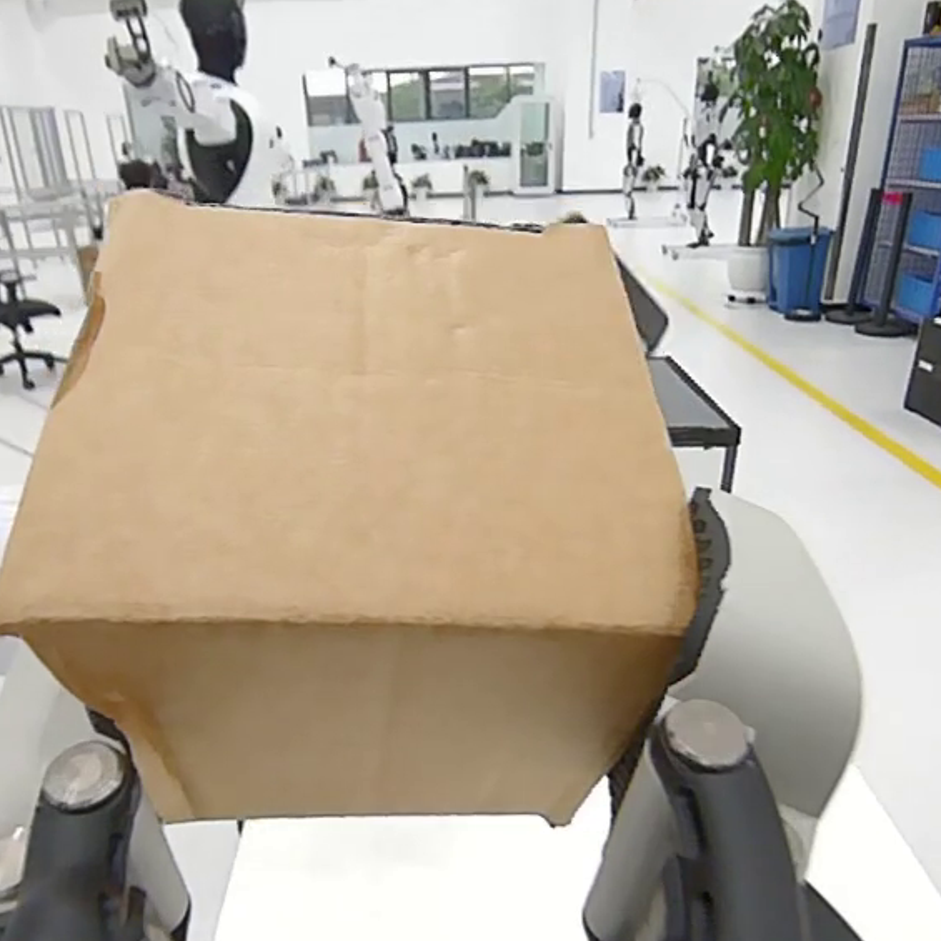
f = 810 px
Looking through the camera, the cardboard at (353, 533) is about 9.2 cm away.
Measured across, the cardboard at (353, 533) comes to 7.8 cm.
